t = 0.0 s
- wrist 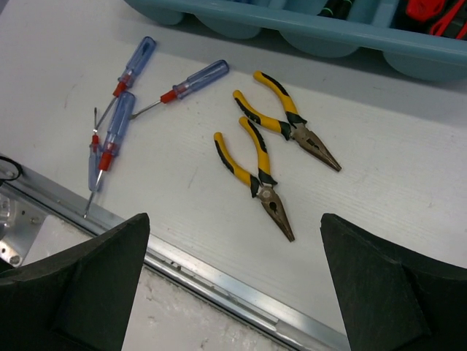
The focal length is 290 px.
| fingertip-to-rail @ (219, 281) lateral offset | 0.018 m to the left |
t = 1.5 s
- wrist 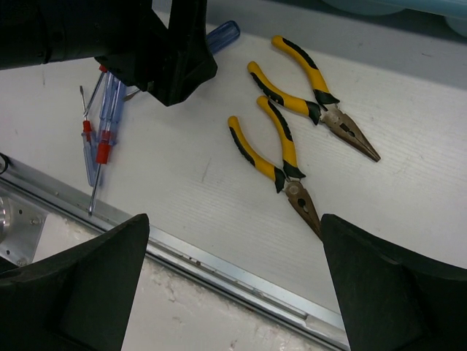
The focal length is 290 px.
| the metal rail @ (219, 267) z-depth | 0.324 m |
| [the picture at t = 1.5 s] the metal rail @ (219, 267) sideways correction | 0.018 m to the left |
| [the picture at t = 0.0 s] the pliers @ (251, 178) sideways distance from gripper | 0.020 m to the right |
